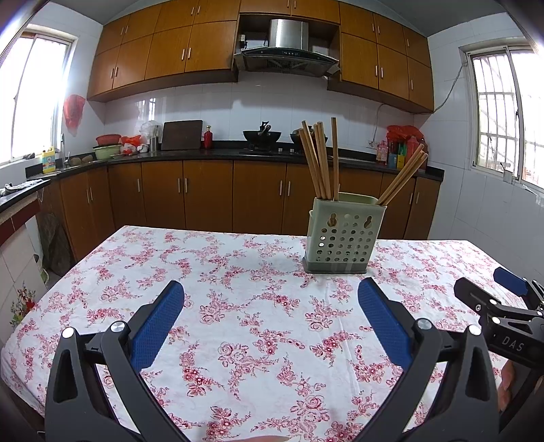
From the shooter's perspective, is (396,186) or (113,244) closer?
(396,186)

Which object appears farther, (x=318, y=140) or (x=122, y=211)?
(x=122, y=211)

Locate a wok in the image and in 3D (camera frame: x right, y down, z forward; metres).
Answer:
(262, 136), at (-0.069, -0.652, 1.530)

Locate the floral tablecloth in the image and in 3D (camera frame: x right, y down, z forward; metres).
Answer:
[238, 306], at (-0.048, 0.125, 0.288)

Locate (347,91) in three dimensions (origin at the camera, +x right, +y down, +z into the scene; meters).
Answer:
(0.757, -1.281, 1.686)

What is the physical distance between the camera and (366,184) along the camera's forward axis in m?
1.540

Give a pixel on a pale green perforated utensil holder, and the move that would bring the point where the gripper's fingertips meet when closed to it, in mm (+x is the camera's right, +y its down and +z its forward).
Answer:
(343,235), offset (128, -10, 225)

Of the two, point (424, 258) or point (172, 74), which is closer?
point (424, 258)

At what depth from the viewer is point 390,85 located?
141.2cm

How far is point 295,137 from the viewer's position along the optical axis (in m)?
1.641

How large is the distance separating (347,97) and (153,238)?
2162mm

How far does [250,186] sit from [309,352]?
4.486 ft

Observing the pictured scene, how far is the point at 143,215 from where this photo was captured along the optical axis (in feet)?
5.029

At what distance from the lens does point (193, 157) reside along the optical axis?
4.619 feet

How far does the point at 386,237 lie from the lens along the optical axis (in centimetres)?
172.0

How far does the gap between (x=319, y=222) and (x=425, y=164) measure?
2.129 m

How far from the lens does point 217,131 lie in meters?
1.871

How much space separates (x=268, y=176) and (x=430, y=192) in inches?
61.54

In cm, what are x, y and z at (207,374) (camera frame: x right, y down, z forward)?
(-6.9, 16.6, 17.6)

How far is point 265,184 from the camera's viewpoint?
1506mm
